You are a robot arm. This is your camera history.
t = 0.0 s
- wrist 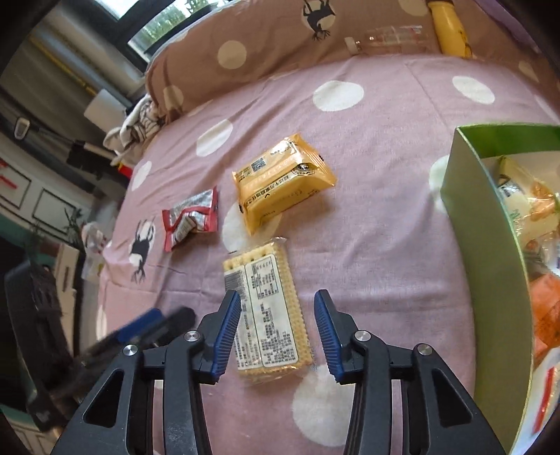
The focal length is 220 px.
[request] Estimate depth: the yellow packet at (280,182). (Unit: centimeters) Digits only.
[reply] 17.2
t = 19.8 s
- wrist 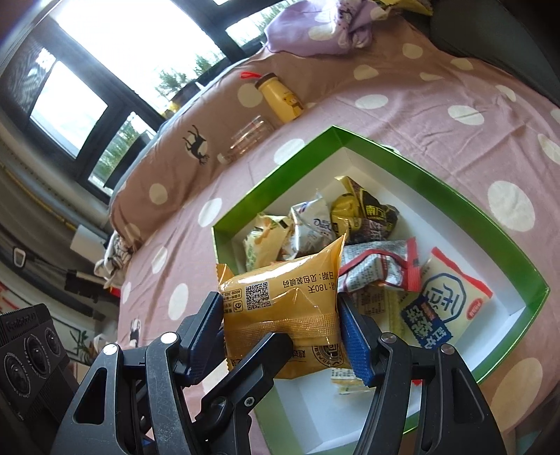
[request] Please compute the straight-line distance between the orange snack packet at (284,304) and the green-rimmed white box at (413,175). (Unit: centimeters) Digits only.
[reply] 14.5
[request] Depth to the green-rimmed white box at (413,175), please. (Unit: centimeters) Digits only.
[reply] 14.8
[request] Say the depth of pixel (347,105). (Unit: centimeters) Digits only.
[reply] 35.4
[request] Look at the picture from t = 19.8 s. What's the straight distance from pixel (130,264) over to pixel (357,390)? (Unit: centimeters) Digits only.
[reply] 76.4
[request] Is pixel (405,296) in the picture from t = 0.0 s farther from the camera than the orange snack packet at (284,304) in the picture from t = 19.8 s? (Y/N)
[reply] Y
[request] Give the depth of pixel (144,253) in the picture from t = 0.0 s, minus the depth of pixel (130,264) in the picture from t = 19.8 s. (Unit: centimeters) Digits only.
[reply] -35.8
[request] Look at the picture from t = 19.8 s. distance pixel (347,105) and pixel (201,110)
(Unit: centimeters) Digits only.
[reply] 37.7
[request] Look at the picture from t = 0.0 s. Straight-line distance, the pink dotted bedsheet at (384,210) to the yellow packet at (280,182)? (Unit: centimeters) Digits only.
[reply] 8.7
